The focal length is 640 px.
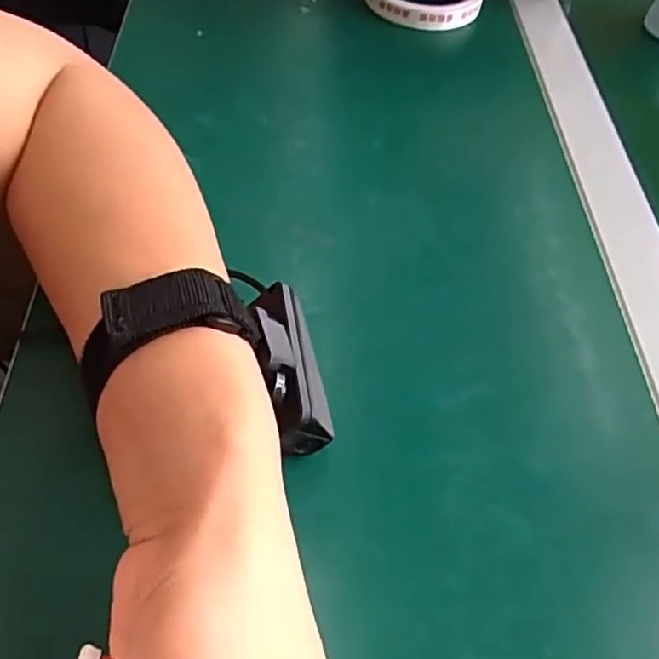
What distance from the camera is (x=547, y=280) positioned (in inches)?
13.56

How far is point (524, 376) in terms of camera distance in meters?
0.31

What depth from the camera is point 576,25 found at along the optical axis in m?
0.56

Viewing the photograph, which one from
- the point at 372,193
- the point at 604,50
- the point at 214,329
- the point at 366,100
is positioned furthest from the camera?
the point at 604,50

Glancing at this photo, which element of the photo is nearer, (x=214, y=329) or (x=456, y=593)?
(x=214, y=329)

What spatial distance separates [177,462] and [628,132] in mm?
547

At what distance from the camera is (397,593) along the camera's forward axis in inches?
9.63

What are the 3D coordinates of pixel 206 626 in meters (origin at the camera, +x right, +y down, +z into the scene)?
(-0.030, 0.073, 0.154)

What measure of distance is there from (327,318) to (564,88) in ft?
1.07

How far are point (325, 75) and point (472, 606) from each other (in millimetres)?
356

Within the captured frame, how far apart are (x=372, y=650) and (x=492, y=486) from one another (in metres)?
0.08

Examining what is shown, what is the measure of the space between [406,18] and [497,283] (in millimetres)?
257

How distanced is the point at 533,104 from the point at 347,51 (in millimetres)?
139

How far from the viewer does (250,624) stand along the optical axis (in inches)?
6.24

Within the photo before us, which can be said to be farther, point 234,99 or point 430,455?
point 234,99

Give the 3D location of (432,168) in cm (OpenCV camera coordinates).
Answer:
(6.4, -9.9, 39.9)

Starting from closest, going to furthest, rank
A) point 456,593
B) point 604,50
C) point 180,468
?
point 180,468 → point 456,593 → point 604,50

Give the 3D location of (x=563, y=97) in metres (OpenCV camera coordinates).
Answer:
(0.184, -0.183, 0.515)

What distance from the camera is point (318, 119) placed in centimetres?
41.4

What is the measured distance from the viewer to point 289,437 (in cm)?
25.4

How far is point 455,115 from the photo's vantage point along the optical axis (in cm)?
43.6

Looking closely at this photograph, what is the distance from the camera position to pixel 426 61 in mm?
483

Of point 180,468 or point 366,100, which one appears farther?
point 366,100
